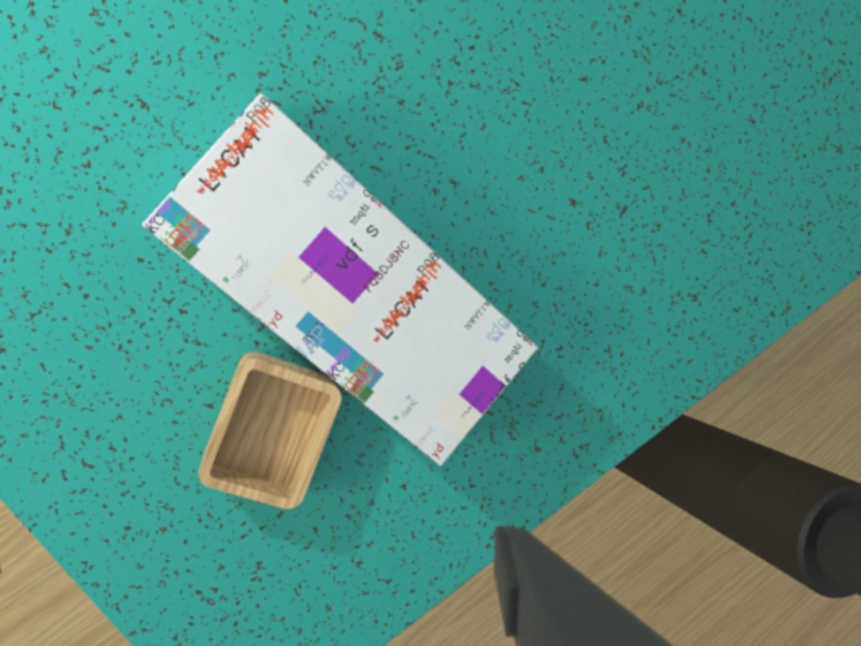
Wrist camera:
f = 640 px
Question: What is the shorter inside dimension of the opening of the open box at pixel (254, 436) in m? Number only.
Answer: 0.049

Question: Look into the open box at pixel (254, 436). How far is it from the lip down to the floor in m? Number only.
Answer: 0.022

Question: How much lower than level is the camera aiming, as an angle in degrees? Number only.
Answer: 75

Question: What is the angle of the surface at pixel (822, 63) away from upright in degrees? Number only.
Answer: 90

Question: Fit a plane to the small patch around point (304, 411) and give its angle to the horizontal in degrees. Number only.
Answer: 0

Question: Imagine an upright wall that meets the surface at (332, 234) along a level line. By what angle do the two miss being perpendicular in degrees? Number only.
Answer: 0

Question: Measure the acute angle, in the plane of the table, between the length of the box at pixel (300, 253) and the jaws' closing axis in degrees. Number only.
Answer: 41

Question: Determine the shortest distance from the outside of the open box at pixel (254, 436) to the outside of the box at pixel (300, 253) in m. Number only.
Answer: 0.004

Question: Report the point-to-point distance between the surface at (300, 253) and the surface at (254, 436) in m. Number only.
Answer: 0.119

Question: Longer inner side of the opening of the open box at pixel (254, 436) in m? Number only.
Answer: 0.065

